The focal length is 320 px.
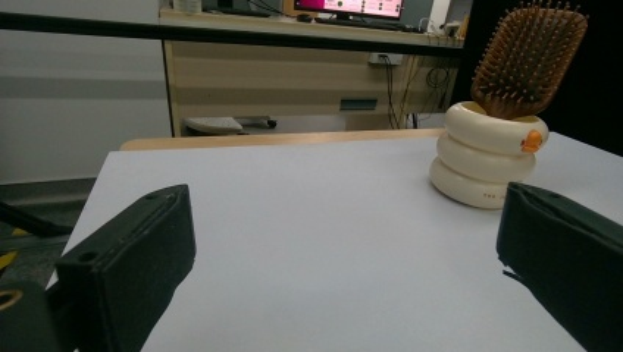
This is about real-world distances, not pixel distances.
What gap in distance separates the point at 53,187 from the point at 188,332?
1.48 m

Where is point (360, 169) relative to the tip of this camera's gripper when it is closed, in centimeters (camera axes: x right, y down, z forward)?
(5.3, -1.6, 30.0)

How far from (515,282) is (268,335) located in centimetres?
19.9

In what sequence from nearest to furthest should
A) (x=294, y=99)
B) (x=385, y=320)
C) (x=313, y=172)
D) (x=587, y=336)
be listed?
1. (x=587, y=336)
2. (x=385, y=320)
3. (x=313, y=172)
4. (x=294, y=99)

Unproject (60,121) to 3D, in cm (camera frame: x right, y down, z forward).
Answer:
(-95.0, -20.8, 119.6)

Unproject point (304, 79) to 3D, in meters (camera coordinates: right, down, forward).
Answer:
(-0.035, -0.456, 1.513)

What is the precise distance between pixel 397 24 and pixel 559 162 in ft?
4.99

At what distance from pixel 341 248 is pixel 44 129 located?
1399mm

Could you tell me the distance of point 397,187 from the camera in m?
0.38

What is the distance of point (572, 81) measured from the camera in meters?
1.09

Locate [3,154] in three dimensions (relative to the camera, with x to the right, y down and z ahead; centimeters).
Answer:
(-114.9, -7.9, 118.0)

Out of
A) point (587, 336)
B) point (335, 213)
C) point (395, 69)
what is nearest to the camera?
point (587, 336)

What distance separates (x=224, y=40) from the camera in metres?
1.01

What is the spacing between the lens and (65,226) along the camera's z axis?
1.19 metres

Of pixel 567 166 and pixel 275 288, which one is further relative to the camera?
pixel 567 166

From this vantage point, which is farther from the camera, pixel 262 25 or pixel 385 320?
pixel 262 25

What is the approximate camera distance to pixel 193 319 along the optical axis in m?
0.20

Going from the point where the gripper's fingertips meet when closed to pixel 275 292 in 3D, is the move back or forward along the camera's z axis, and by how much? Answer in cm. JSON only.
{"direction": "forward", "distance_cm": 11.0}

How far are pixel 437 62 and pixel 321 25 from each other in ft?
2.37

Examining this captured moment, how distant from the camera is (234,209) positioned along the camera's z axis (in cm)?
30.9

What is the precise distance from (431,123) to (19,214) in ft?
6.33

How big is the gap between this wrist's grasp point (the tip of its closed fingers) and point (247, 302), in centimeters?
13.8

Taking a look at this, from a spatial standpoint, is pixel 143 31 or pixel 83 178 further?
pixel 83 178

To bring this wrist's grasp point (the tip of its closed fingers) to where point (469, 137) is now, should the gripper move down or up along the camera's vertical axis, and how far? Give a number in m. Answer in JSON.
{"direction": "up", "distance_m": 0.048}

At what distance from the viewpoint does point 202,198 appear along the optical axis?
31.9 cm

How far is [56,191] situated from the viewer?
1.31 m

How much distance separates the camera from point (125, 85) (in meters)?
1.22
